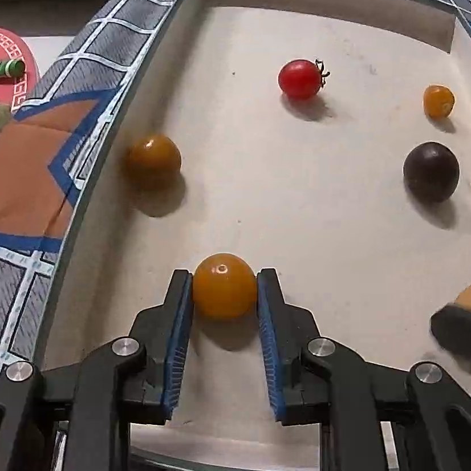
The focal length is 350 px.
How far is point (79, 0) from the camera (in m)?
1.208
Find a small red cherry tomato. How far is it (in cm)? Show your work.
Pixel: (300, 76)
Opposite edges: (292, 60), (313, 96)
Apparent span = sqrt((313 - 292)**2 + (96 - 60)**2) = 42 px
Real span ~ 2.1 cm
Depth = focal length * real span / apparent span = 350 * 2.1 / 42 = 17.5 cm
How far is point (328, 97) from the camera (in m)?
0.186
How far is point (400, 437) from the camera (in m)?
0.061
